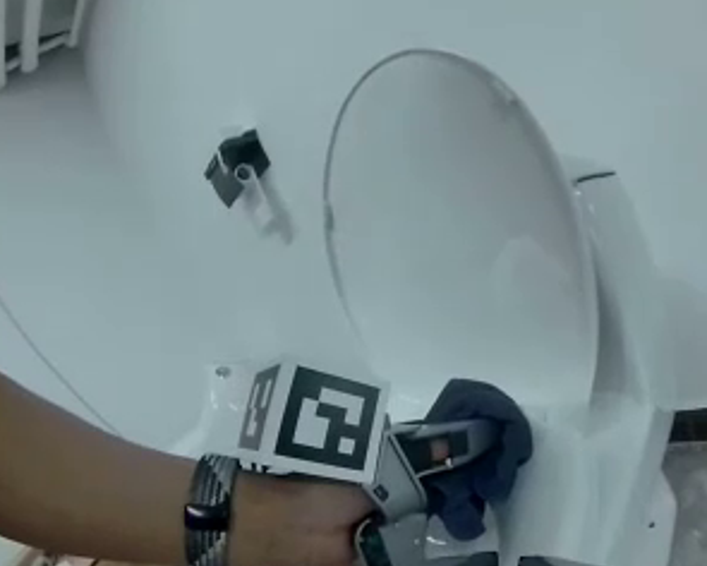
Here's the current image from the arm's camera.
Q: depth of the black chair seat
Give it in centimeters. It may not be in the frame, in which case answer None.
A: None
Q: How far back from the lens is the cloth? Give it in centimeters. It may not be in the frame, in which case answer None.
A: 24.6 cm
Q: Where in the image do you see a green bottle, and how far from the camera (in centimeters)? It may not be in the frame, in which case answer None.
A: None
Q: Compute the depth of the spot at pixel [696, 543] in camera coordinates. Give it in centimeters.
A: 29.4 cm
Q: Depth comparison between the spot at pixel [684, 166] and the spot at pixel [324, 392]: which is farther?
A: The spot at pixel [684, 166]
